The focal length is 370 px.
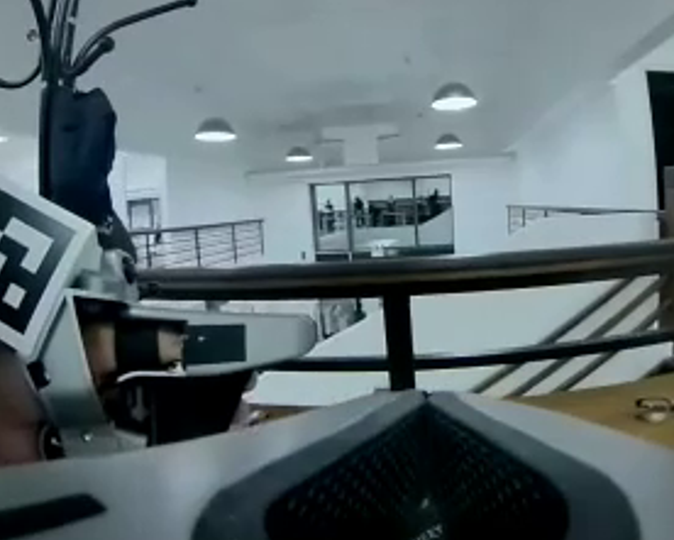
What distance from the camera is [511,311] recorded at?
6.807 feet

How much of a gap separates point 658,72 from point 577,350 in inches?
145.37

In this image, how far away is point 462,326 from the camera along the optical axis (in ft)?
7.006

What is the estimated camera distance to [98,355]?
179mm

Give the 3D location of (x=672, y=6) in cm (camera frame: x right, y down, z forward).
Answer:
(175.5, -140.7, 115.3)

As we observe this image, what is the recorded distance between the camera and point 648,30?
144.5 cm

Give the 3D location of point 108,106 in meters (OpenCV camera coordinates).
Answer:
(-0.326, -0.211, 0.466)

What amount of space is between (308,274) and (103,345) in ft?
2.101

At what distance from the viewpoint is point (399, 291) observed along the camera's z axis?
78.1cm

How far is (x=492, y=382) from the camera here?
82.41 inches

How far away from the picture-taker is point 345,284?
79.7 cm

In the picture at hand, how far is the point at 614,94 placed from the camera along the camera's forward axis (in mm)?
2564

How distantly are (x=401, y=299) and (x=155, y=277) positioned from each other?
0.609 meters

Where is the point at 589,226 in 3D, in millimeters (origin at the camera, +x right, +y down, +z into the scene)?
(1579, -244, 1973)

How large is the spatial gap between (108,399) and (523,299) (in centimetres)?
224.1

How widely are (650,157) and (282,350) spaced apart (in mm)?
3801

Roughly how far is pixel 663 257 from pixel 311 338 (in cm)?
81.8

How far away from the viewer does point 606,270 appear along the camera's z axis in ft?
2.171
